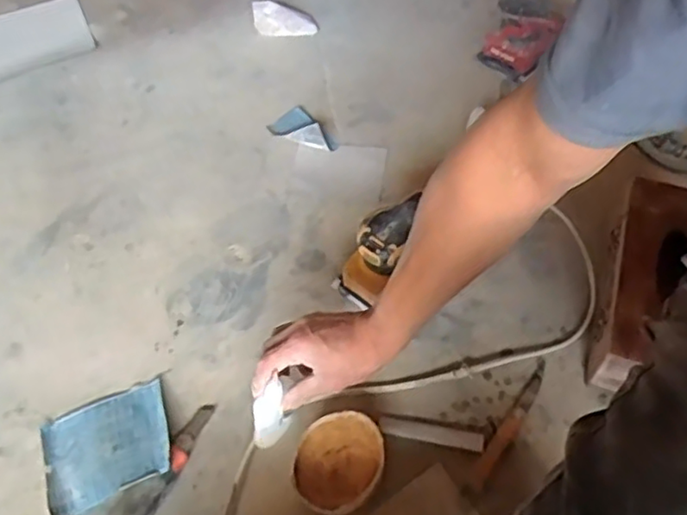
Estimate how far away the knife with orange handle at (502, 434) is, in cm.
68.2
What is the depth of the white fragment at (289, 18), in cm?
115.9
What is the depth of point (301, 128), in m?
0.98
